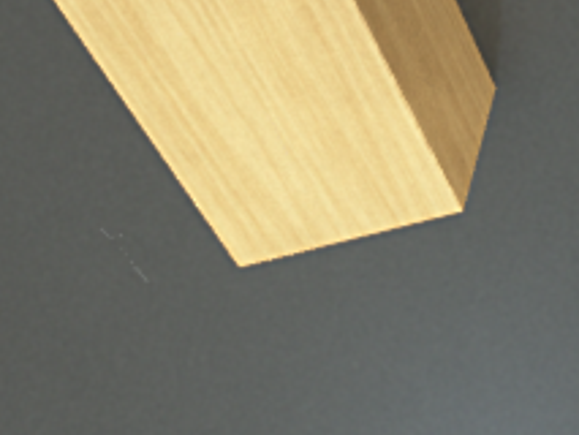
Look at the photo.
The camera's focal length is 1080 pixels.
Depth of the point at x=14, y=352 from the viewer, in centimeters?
33.0 cm
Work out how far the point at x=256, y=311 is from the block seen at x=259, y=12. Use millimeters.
123 mm
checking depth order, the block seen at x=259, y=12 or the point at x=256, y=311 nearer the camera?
The block seen at x=259, y=12
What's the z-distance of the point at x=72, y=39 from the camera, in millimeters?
253 mm
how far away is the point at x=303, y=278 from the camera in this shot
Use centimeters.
27.9 cm
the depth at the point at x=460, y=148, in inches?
8.0 in
